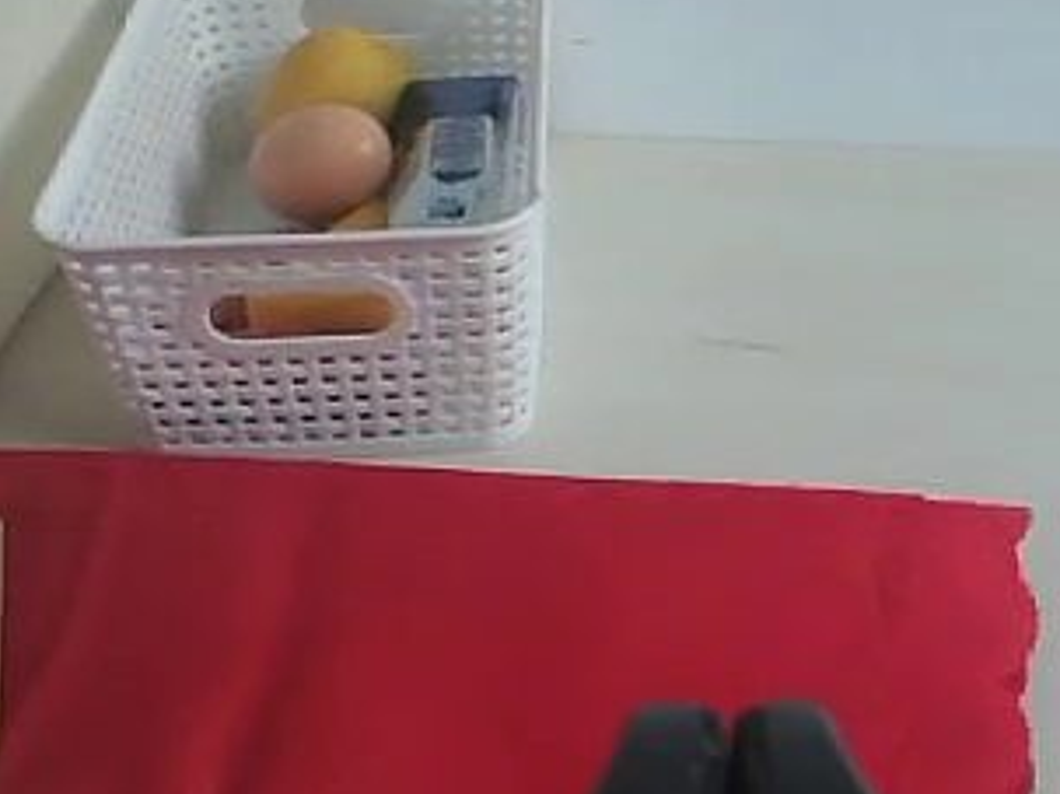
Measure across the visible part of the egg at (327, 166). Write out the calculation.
Actual size ≈ 5.1 cm
Edge pixels: (250, 166), (390, 166)
Size in pixels = 390 − 250 = 140 px
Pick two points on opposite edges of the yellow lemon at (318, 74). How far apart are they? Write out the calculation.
Actual size ≈ 5.1 cm
Edge pixels: (269, 76), (409, 72)
Size in pixels = √((409 − 269)² + (76 − 72)²) = 140 px
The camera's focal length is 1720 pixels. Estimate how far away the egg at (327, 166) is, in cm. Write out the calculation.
Distance from the camera = focal length × actual size ÷ size in pixels = 1720 × 5.1 ÷ 140 = 62.7 cm
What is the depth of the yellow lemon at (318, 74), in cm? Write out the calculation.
Distance from the camera = focal length × actual size ÷ size in pixels = 1720 × 5.1 ÷ 140 = 62.7 cm
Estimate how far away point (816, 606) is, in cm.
47.9
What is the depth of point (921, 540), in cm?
49.1
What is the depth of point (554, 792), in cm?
43.9
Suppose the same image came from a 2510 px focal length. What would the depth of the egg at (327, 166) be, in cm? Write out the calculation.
Distance from the camera = focal length × actual size ÷ size in pixels = 2510 × 5.1 ÷ 140 = 91.4 cm
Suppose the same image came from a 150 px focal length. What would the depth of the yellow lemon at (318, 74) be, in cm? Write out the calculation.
Distance from the camera = focal length × actual size ÷ size in pixels = 150 × 5.1 ÷ 140 = 5.5 cm
